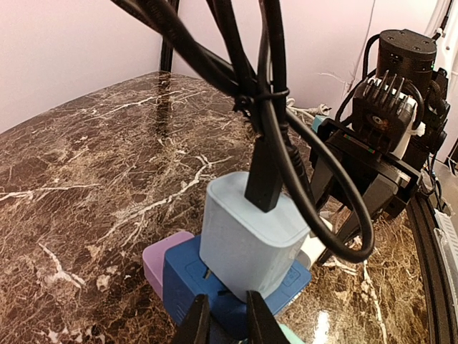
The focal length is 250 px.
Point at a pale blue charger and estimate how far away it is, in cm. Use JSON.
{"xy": [247, 241], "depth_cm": 8.2}
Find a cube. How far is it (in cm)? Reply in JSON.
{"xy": [189, 275], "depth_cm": 10.3}
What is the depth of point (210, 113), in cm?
49.4
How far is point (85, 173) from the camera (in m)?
0.28
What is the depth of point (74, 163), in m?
0.30
